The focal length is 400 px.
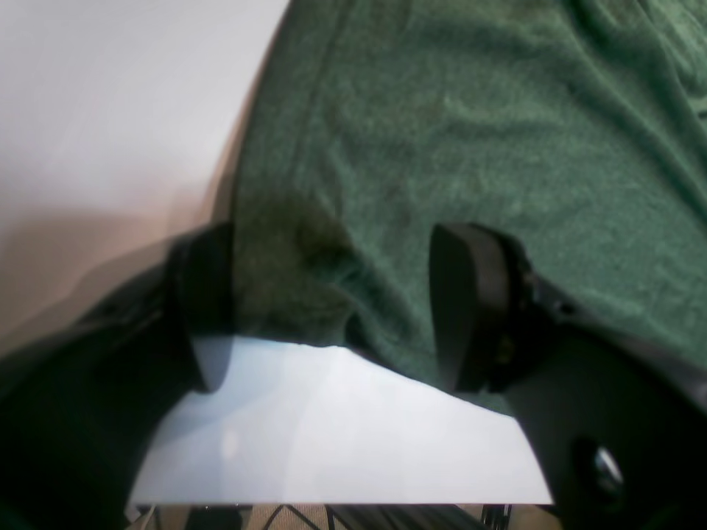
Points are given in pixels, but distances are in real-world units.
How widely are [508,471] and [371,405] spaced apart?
0.10m

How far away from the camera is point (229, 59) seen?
4.78 inches

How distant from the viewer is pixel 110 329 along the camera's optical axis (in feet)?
0.22

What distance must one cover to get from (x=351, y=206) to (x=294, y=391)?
0.07m

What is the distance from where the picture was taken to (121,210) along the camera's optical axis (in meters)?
0.11

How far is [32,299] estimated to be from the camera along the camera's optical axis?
100mm

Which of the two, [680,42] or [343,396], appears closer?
[343,396]

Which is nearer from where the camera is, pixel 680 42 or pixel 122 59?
pixel 122 59

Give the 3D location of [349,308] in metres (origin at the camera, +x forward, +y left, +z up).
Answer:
(0.138, 0.001, -0.015)

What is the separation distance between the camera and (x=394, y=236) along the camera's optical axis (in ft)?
0.46

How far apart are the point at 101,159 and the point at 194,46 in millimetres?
42

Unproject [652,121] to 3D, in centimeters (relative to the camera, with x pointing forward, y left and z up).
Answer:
(24.7, -18.2, 8.8)

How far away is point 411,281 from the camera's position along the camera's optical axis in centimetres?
14.5

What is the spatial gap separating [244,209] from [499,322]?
0.266 ft

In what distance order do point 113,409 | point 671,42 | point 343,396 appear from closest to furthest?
point 113,409 → point 343,396 → point 671,42

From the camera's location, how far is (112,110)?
0.11 metres

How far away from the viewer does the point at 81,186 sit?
0.10 metres

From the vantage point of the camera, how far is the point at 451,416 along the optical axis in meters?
0.18

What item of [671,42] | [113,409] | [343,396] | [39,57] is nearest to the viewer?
[113,409]

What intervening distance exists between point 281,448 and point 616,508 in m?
0.11

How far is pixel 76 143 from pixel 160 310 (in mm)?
60

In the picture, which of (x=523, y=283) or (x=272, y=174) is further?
(x=272, y=174)

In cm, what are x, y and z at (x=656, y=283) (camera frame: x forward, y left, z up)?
(25.9, -19.3, -1.2)
